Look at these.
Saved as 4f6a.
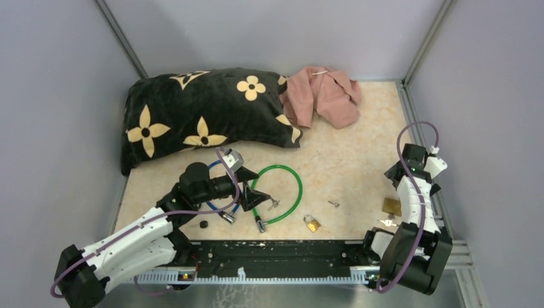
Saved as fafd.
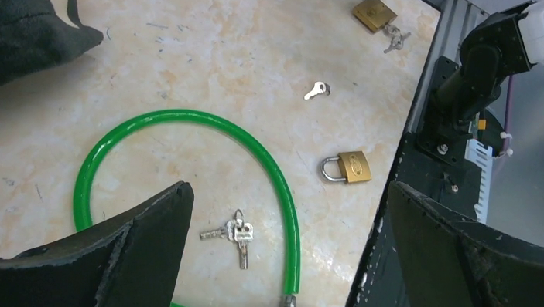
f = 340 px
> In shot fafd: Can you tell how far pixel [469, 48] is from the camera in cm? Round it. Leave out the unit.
37
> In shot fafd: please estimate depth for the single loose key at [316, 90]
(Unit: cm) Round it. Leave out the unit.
42
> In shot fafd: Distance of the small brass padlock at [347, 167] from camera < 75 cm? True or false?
True.
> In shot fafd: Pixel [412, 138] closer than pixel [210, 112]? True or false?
False.
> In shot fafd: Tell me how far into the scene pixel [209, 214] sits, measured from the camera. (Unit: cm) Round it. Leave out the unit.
32
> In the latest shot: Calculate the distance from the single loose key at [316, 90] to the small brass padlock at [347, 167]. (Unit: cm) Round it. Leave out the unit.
11
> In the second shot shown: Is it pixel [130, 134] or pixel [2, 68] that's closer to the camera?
pixel [2, 68]
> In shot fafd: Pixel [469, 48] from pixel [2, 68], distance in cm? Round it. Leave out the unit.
44
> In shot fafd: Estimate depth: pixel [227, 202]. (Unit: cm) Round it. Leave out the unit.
33
